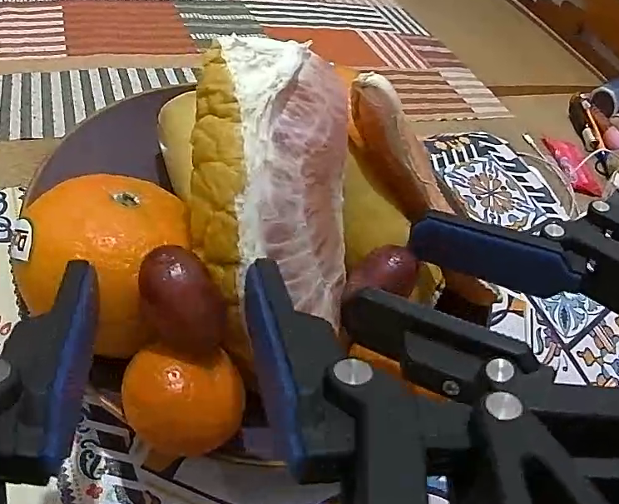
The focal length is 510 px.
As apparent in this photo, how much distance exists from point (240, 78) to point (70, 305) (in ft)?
0.251

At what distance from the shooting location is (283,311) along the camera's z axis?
0.345 ft

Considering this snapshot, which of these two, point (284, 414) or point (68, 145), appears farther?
point (68, 145)

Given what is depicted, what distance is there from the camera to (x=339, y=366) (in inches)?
3.46

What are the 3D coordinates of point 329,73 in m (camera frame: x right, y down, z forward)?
(0.008, -0.056, 0.157)

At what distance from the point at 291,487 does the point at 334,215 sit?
94mm

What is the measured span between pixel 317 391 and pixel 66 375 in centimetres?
4.3

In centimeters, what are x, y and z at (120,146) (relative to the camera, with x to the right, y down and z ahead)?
(-8.4, -4.6, 21.2)

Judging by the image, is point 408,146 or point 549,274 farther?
point 408,146

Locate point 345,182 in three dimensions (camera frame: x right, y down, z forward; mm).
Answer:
(12, -23, 170)

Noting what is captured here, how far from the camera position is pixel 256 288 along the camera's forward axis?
0.366 ft

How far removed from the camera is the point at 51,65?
21.54 inches

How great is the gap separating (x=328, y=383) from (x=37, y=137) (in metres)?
0.496

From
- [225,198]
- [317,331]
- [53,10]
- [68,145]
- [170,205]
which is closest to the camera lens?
[317,331]

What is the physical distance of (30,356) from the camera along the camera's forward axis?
0.265 ft

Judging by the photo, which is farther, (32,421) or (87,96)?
(87,96)

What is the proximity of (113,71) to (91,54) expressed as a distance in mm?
49

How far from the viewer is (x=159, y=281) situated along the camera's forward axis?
12.1 centimetres

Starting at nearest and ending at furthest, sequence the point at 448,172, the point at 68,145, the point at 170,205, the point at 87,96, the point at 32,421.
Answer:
the point at 32,421
the point at 170,205
the point at 68,145
the point at 448,172
the point at 87,96

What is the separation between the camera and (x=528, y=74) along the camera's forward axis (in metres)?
0.967

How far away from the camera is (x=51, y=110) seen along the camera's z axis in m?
0.498

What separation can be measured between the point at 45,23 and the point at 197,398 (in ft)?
2.241

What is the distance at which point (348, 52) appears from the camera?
77.6 centimetres
